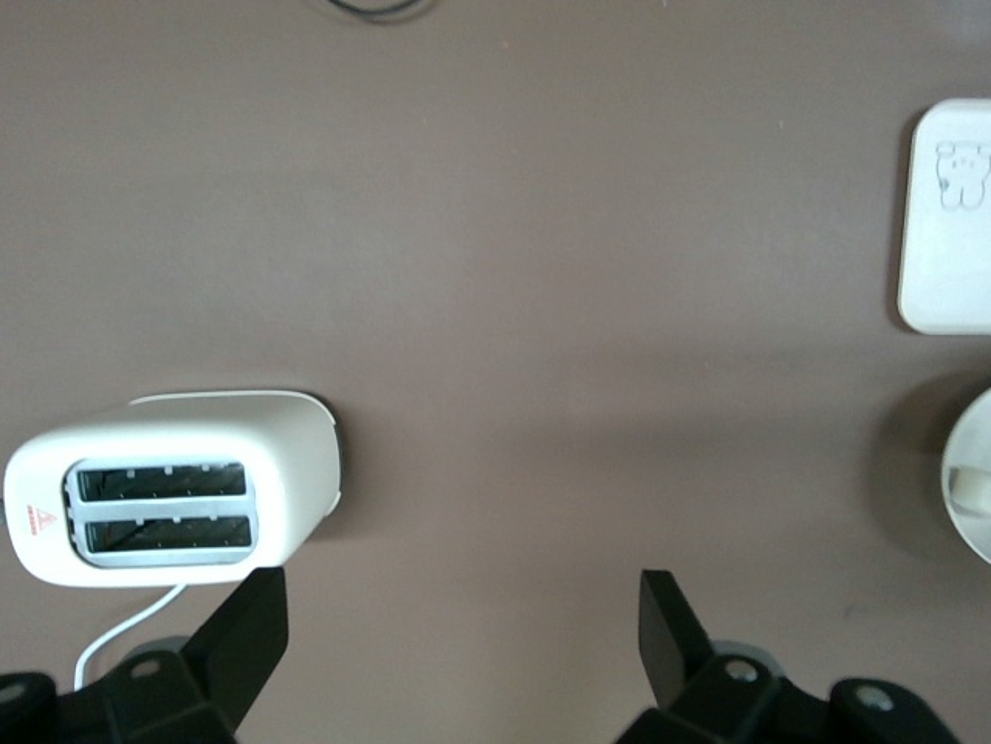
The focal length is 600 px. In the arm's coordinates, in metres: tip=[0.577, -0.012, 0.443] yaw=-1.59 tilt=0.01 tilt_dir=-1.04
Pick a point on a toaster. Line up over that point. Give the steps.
Toaster: at (171, 504)
Going straight down, the gripper lands at: (488, 403)
Offset right in the image: about -0.250 m
Offset up in the image: about -0.057 m
Image right, in the arm's axes = (cos(yaw), sin(yaw)) = (cos(-1.59), sin(-1.59)) = (-0.019, -1.000)
Image up, in the arm's axes = (-sin(yaw), cos(yaw)) = (1.000, -0.019)
Move = offset right * image right + offset up * image up = -0.250 * (-0.019, -1.000) + (-0.057) * (1.000, -0.019) = (-0.052, 0.251) m
Goal = tip + move = (0.577, -0.012) + (-0.052, 0.251) = (0.525, 0.239) m
Length of the move = sqrt((-0.052)^2 + 0.251^2) = 0.256 m
Lined up before the move (within 0.02 m)? 0.256 >= 0.02, so no
